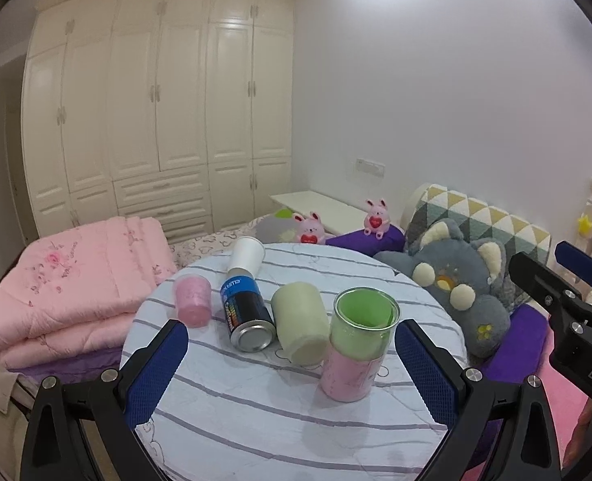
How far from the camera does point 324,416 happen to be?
23.5 cm

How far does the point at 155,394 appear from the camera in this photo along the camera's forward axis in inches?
2.70

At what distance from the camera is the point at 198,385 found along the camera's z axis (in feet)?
0.86

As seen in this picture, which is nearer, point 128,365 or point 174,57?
point 128,365

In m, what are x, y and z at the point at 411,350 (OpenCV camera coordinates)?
(0.049, 0.045, 0.090)

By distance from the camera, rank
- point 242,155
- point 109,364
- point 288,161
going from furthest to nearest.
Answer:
point 288,161 > point 242,155 > point 109,364

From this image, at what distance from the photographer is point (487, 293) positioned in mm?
678

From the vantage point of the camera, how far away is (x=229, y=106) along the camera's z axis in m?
1.78

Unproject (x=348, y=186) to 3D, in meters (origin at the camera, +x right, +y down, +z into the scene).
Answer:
(0.372, -0.383, 1.736)

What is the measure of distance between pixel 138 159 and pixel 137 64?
0.77m

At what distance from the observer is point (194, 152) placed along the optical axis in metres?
1.79

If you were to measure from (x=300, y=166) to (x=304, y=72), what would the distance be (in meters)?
0.87

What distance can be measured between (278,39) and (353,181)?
1.50m

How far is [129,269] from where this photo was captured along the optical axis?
0.83m

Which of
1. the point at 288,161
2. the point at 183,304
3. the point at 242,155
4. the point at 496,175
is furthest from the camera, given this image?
the point at 288,161

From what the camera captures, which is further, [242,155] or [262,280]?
[242,155]

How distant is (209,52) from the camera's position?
1.50 metres

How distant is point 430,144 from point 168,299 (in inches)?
52.22

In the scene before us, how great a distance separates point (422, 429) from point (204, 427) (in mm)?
250

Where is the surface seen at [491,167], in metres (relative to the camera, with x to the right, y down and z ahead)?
(0.894, -0.343, 0.856)

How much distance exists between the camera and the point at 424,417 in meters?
0.22

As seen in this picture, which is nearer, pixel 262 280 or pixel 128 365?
pixel 128 365

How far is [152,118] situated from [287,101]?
3.877ft
